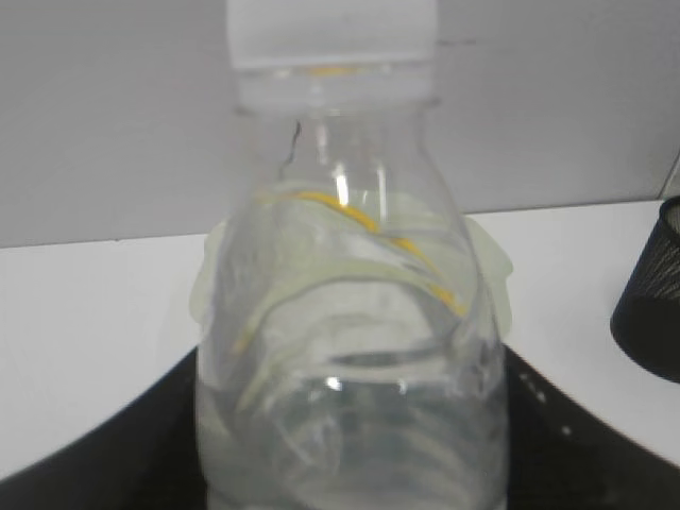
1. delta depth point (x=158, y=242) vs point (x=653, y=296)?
11.0 cm
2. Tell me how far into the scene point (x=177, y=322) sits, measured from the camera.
37.5 cm
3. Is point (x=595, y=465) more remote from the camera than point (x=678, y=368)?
nope
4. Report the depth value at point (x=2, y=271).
41.3 cm
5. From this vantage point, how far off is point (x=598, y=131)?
48.6 cm
